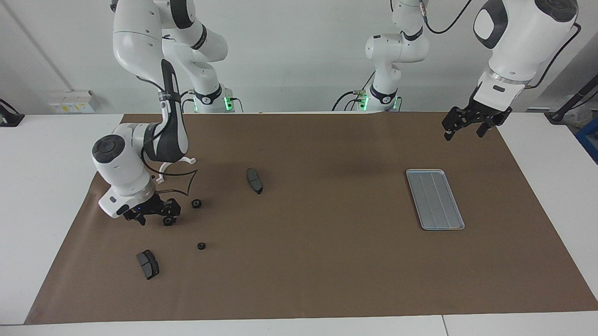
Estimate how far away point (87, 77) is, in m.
1.76
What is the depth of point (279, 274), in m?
0.84
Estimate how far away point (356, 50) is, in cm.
170.0
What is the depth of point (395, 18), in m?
1.05
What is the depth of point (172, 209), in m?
0.83
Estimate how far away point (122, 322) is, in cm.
76.9
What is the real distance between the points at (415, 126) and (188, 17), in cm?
92.8
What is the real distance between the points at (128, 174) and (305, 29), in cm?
129.3
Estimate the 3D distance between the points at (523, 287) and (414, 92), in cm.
145.9
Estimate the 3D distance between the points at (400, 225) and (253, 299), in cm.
51.6
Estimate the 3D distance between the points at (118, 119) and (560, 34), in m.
1.41
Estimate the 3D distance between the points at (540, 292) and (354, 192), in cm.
60.7
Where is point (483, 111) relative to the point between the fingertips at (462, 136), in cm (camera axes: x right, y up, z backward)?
-1.9, 4.3, 11.6
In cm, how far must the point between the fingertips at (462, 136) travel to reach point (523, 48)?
27.8
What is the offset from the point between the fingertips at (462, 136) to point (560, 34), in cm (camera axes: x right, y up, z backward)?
1.1, 14.3, 27.2
